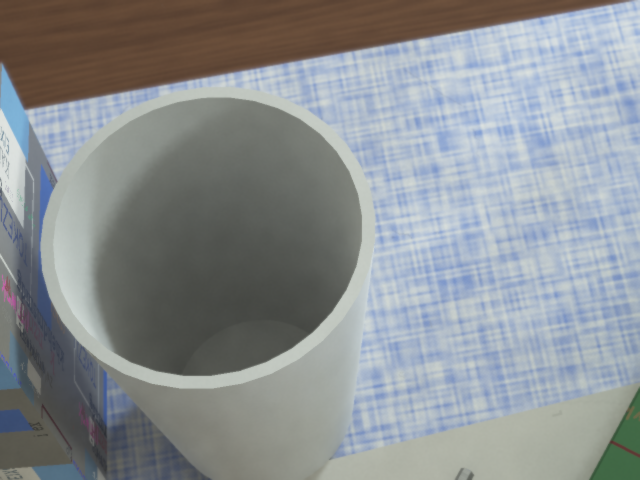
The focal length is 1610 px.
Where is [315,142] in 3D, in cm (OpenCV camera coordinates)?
(-0.1, -2.3, 38.3)

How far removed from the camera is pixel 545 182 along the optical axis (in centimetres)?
49.5

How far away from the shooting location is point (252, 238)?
1.435 feet

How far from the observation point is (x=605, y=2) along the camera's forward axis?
4.602ft

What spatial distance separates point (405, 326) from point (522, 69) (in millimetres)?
96

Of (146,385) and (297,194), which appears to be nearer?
(146,385)

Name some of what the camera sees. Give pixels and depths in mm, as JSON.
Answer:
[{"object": "cup", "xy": [220, 274], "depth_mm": 451}]

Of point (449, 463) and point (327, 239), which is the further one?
point (449, 463)

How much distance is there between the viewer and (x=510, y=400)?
1.524 ft

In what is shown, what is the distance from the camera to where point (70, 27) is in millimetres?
1435

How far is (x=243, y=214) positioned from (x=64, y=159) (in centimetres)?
10.6

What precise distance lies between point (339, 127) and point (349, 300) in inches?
6.25

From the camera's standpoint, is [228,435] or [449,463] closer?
[228,435]

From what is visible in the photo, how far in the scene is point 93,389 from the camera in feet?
1.491

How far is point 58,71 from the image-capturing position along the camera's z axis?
141.5cm

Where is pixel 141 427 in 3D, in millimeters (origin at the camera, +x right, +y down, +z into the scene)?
(-52, 55, 470)

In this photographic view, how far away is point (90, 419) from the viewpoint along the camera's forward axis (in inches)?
17.58

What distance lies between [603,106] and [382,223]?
3.15 inches
